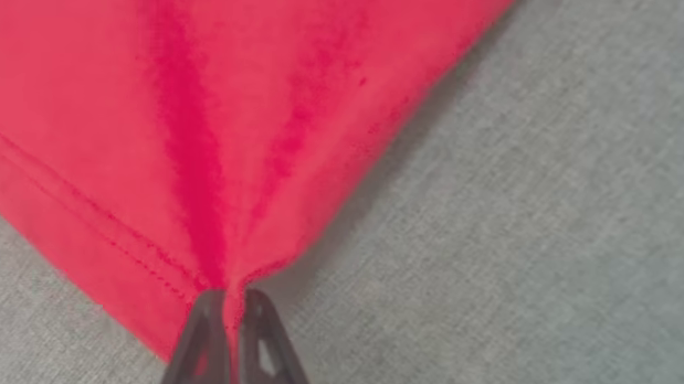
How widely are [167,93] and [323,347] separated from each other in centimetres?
8.3

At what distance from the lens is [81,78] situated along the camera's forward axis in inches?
6.24

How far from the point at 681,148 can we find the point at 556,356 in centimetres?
5.6

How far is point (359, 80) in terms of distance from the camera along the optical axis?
0.481 feet

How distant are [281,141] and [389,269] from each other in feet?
0.143

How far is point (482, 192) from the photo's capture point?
14.2 centimetres

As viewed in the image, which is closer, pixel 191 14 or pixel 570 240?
pixel 570 240

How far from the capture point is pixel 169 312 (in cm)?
13.7

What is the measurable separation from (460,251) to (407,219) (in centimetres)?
1.5

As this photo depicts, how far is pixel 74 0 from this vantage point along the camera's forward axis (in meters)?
0.165

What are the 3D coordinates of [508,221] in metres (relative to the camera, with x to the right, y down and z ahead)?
(0.040, 0.008, 0.140)

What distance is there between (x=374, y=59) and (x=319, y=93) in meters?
0.016

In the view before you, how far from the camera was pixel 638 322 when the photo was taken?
13.3 cm

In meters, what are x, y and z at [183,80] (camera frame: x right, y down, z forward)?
(-0.045, -0.032, 0.155)

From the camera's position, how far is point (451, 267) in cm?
13.9

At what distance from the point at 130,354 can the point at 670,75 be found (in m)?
0.154

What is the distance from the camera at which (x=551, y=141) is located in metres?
0.143

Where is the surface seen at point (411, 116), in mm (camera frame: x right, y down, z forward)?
(17, -19, 148)

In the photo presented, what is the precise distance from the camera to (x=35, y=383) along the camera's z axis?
0.482 feet

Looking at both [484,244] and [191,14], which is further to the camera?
[191,14]

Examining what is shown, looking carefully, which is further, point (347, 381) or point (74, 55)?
point (74, 55)
